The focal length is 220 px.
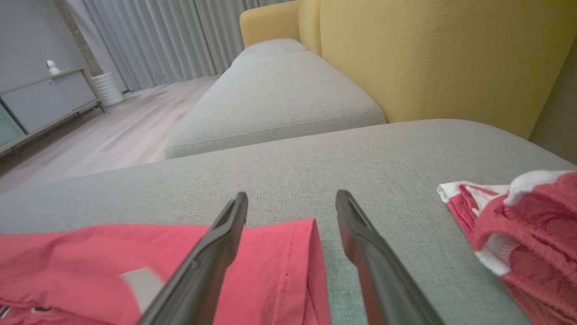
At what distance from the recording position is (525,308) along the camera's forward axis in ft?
0.388

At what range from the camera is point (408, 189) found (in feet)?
0.688

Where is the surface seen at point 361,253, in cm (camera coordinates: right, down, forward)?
(2.5, 2.5, 7.6)

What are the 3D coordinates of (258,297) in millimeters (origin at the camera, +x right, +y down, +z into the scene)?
(-18, 68, 130)

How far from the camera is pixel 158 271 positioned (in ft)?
0.505

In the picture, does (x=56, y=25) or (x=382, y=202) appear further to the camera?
(x=56, y=25)

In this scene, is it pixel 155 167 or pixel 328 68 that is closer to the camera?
pixel 155 167

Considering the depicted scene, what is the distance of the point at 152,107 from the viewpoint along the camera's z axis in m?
2.256

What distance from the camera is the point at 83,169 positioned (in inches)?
51.54

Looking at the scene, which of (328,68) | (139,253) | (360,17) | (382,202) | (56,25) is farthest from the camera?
(56,25)

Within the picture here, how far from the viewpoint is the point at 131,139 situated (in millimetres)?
1595

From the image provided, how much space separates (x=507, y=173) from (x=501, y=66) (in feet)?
1.084

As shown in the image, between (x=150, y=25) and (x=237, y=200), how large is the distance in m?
3.886

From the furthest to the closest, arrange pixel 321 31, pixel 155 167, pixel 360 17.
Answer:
pixel 321 31, pixel 360 17, pixel 155 167

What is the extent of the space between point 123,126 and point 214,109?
1.806 metres

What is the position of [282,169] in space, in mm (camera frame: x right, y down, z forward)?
(-8, -13, 265)

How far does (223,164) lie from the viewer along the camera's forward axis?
0.302 m

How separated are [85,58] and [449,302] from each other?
3.697 metres

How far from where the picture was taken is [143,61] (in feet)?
10.085

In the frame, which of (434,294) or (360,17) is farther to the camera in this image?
(360,17)

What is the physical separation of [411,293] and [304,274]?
82 millimetres

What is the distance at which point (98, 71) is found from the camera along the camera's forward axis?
2.569 metres
